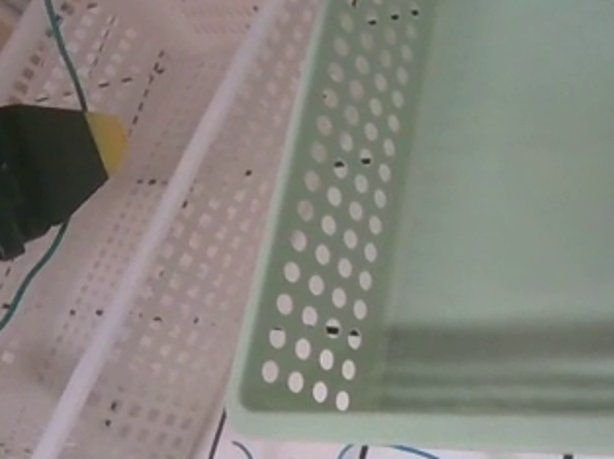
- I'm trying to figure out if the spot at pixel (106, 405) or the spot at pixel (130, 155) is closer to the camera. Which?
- the spot at pixel (106, 405)
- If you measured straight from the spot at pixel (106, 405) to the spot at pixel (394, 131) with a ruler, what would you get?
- approx. 7.5 in
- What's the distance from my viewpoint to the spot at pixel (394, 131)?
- approx. 15.7 in
